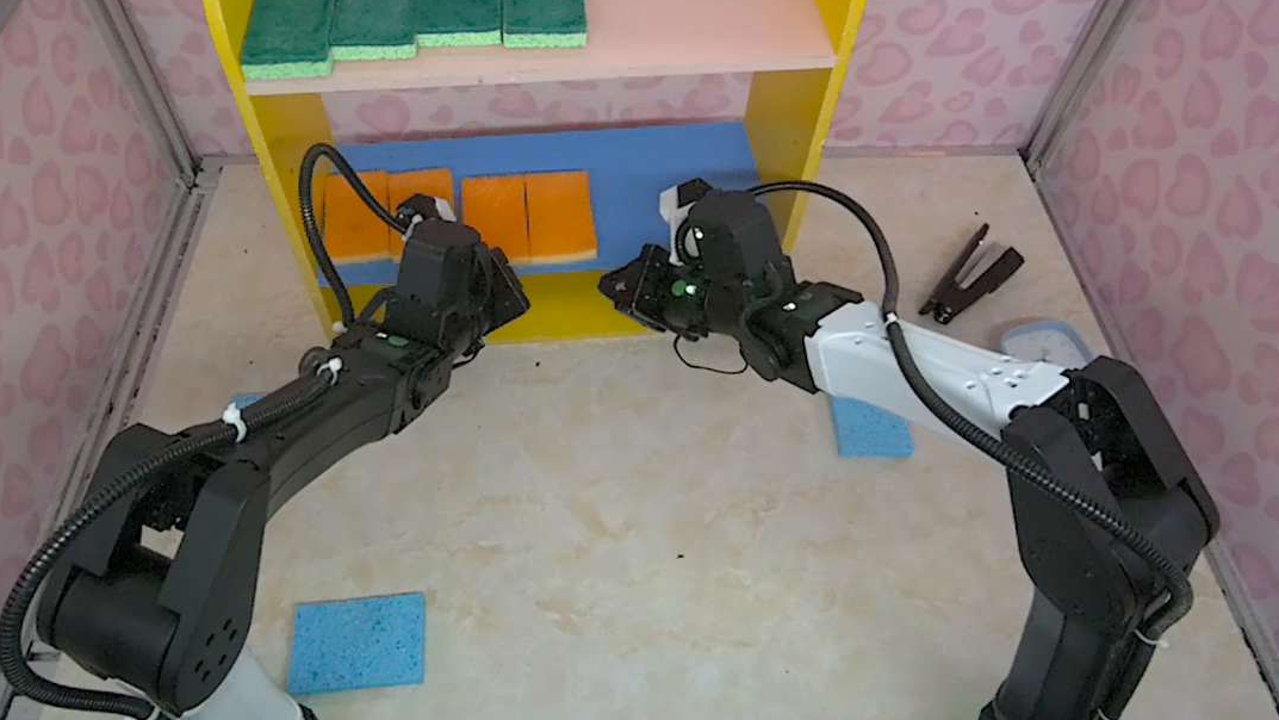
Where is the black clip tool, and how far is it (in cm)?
(952, 296), 105.0 cm
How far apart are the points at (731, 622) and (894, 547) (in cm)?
18.5
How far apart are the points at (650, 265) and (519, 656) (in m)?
0.383
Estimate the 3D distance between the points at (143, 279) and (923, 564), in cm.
98.8
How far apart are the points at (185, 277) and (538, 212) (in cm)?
48.4
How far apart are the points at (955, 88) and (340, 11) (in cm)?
83.4
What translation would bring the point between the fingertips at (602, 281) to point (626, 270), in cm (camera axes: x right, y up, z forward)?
2.2, 1.3, -3.3
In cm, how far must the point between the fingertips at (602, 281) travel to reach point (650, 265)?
11.1
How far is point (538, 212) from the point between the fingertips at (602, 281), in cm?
11.3
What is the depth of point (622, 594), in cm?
86.2
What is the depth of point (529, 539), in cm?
89.8
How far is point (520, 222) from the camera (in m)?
0.955
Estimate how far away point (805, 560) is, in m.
0.879
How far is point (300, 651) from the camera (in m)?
0.814
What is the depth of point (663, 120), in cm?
120.6
